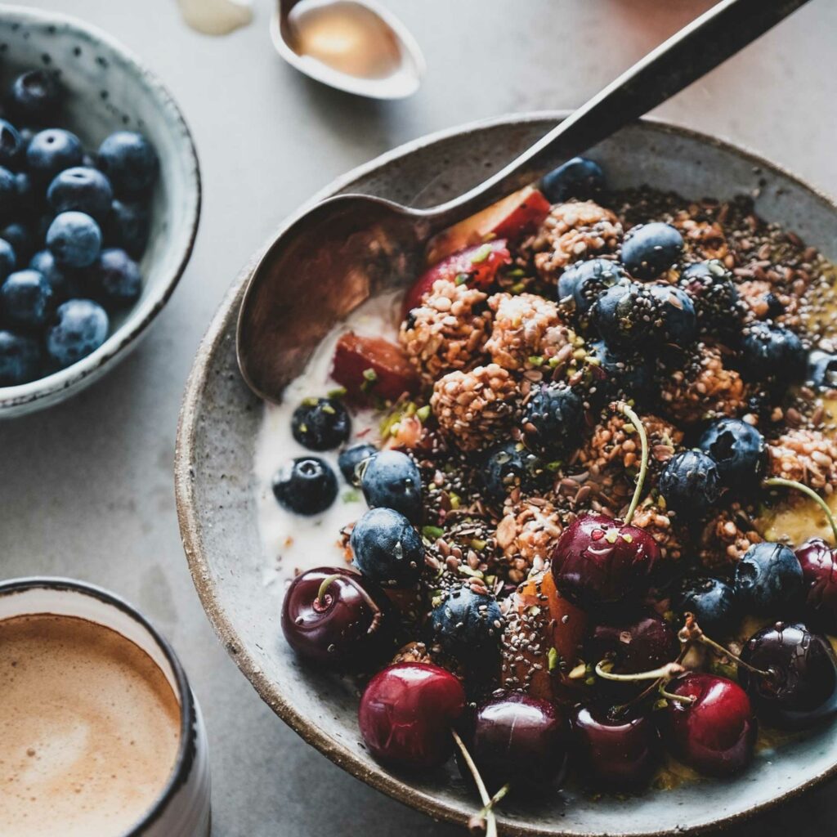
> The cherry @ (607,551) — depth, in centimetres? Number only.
32.5
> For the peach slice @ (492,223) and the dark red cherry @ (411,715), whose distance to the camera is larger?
peach slice
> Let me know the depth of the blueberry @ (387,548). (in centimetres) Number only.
33.7
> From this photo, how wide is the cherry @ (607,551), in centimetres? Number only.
2.1
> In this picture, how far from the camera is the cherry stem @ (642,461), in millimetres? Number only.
334
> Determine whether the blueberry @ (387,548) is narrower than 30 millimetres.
yes
